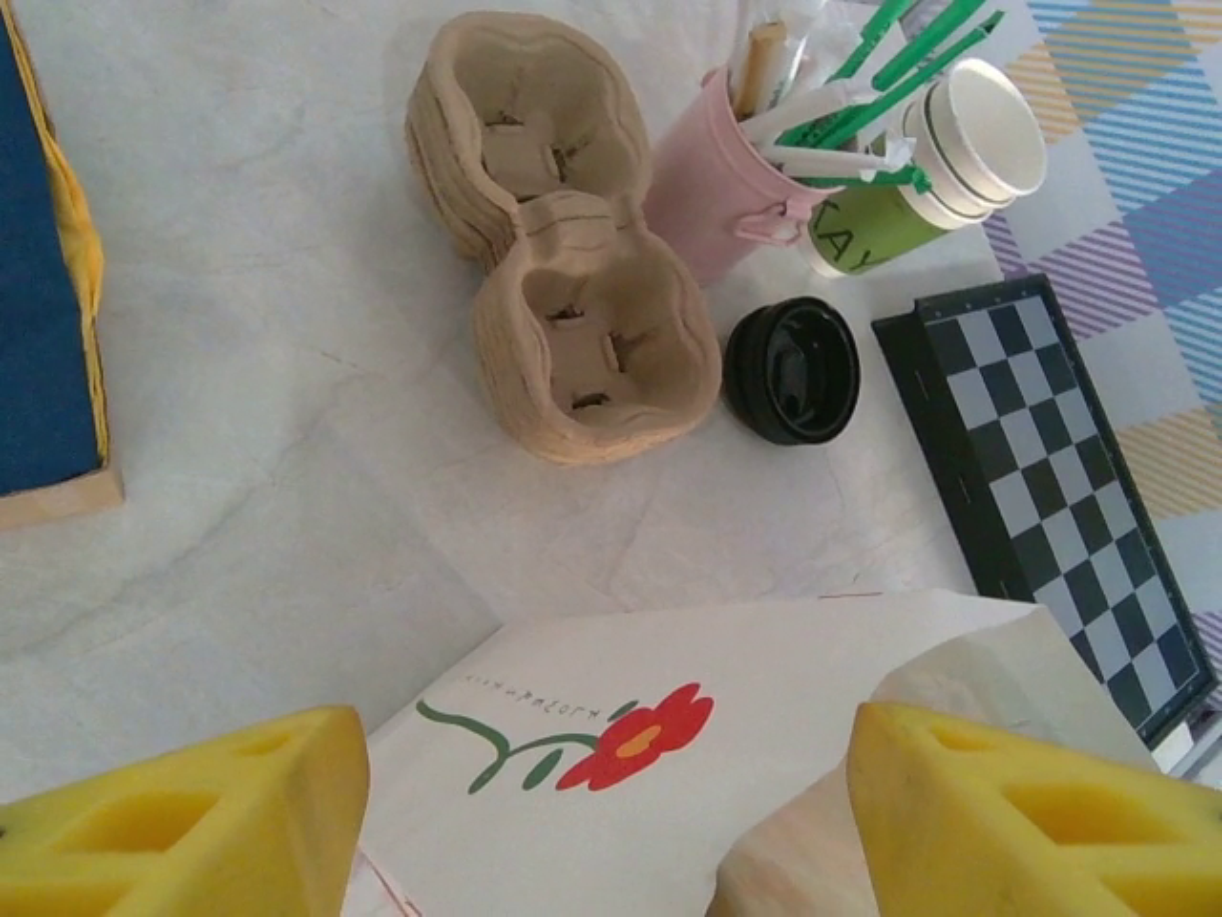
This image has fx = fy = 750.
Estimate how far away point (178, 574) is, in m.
0.312
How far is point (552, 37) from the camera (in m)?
0.366
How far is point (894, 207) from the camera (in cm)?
47.3
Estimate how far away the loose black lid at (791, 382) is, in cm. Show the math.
Physical span ≈ 8.8 cm
Edges: (791, 298), (791, 446)
Span in the image = 446 - 298 = 148 px
Distance = focal length × physical span / span in the image = 750 × 8.8 / 148 = 44.6 cm
